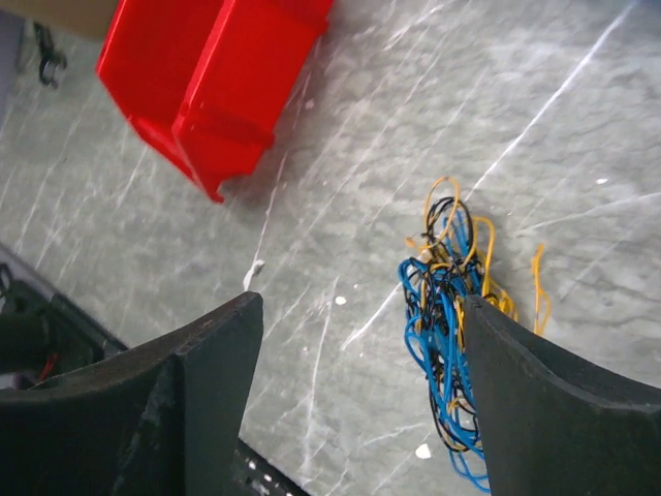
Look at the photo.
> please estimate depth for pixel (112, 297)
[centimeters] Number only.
46.4
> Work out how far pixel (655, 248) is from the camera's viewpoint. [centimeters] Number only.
19.8
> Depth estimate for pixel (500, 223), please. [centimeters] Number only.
24.2
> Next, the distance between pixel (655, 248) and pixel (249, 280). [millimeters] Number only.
268
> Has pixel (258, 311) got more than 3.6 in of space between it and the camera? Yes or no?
Yes
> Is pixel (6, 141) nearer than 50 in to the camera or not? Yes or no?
Yes
